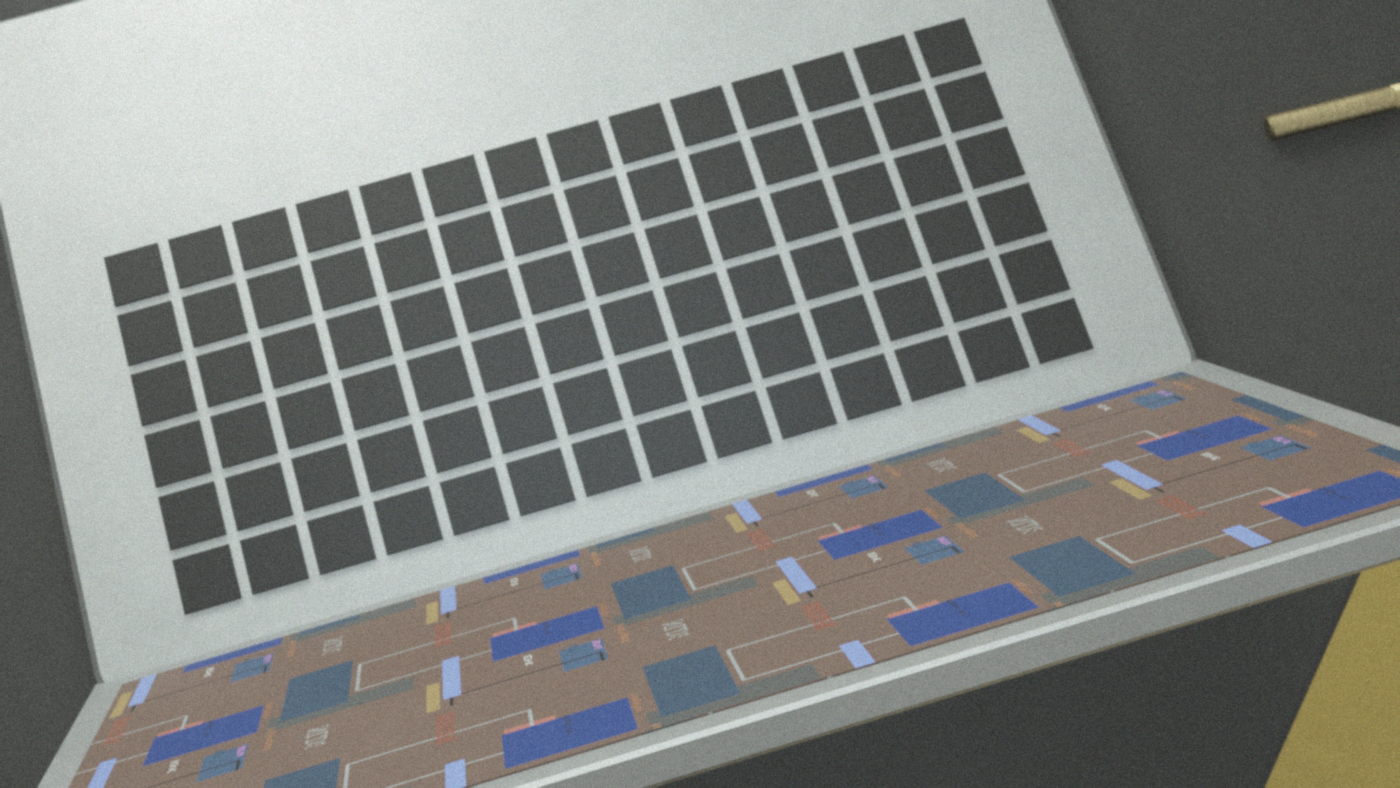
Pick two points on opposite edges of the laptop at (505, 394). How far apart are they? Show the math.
Real size ≈ 34.7 cm
Edges: (36, 394), (1301, 394)
Size in pixels = 1301 - 36 = 1265 px
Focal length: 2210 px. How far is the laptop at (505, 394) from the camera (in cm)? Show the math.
Depth = focal length · real size / size in pixels = 2210 · 34.7 / 1265 = 60.6 cm
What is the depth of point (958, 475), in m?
0.562
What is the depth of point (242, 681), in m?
0.554
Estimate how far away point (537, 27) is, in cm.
66.3
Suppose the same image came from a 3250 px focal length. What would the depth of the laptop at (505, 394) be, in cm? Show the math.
Depth = focal length · real size / size in pixels = 3250 · 34.7 / 1265 = 89.2 cm
